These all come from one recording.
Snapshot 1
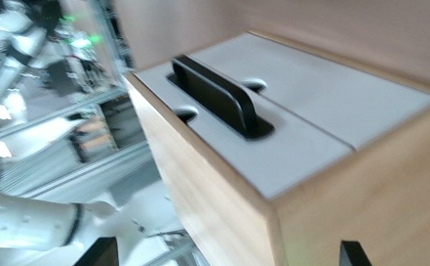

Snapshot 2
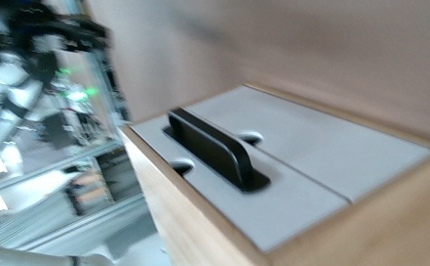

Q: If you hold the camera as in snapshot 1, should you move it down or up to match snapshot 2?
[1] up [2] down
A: 1
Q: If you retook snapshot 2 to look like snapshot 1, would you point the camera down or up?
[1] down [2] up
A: 1
